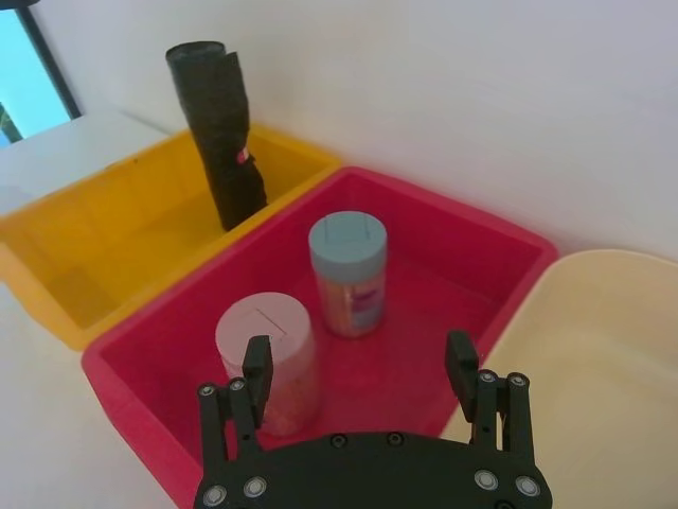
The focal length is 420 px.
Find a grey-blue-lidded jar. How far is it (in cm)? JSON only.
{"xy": [346, 241], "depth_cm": 25.9}
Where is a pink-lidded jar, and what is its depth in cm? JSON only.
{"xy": [273, 315], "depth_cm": 22.0}
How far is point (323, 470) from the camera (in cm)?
10.1
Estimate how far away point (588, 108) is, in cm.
23.1
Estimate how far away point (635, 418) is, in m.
0.249
